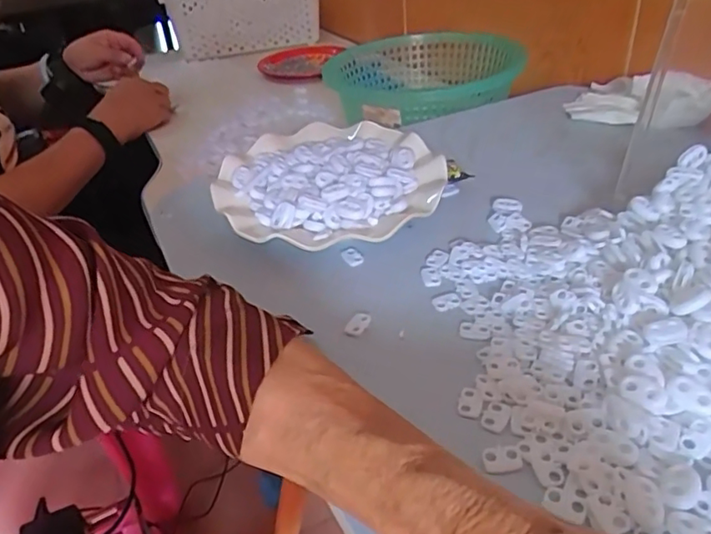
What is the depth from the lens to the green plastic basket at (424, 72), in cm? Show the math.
Edge pixels: (337, 93), (526, 50)
True span across the view ≈ 25.4 cm
Span in pixels = √((526 - 337)² + (93 - 50)²) = 194 px
Focal length ≈ 580 px
Distance from the camera = focal length × true span / span in pixels = 580 × 25.4 / 194 = 75.9 cm
